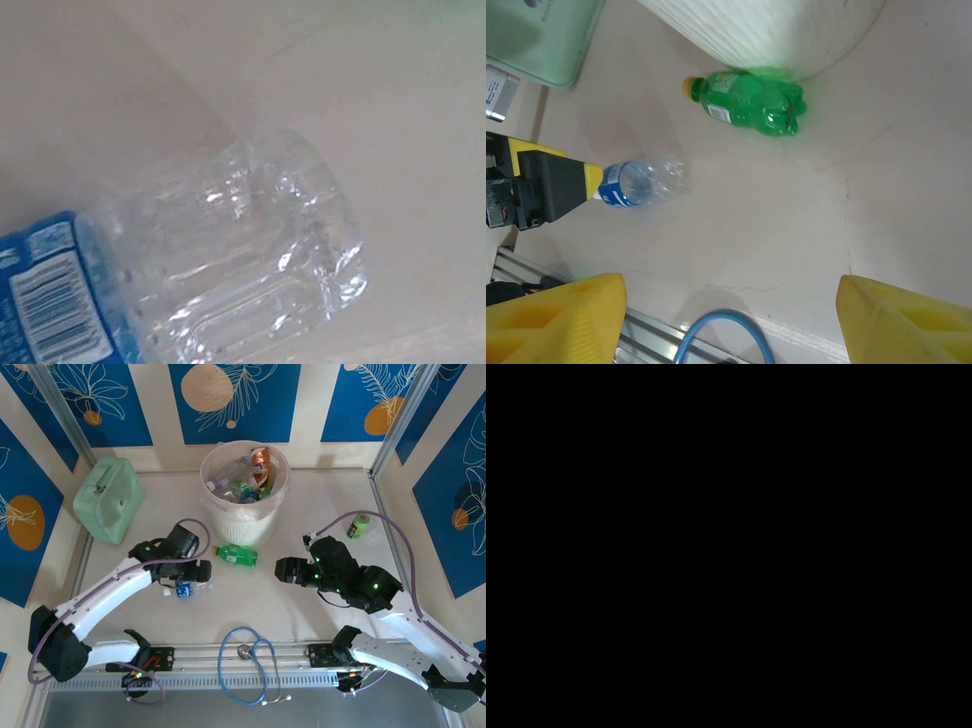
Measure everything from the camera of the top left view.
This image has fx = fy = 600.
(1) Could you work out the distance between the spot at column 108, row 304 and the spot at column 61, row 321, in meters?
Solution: 0.012 m
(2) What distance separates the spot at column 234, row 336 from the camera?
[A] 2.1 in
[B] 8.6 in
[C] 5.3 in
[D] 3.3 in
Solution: [B] 8.6 in
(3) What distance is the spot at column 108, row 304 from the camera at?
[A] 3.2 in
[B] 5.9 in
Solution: [B] 5.9 in
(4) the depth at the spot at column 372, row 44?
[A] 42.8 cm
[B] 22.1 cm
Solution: [B] 22.1 cm
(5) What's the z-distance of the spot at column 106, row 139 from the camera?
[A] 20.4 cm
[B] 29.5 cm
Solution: [A] 20.4 cm
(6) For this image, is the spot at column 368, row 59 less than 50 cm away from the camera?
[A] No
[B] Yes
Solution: [B] Yes
